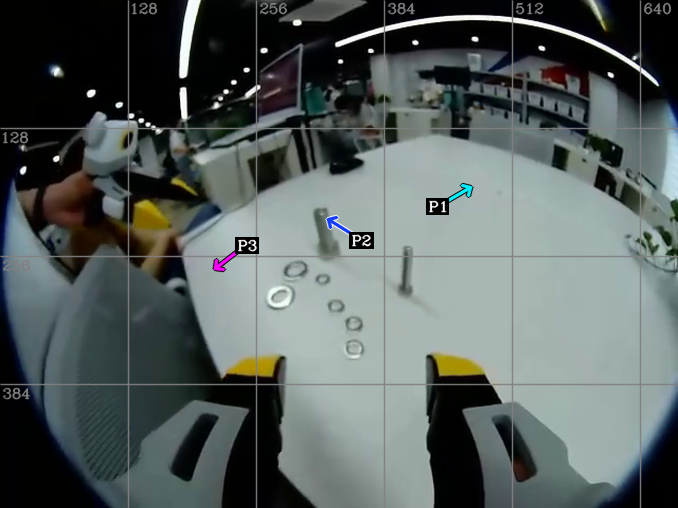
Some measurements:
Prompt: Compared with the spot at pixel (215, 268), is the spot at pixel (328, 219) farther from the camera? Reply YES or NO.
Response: NO

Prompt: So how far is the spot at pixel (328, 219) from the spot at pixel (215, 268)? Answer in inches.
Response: About 8.3 inches

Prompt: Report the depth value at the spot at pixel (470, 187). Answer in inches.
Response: About 16.9 inches

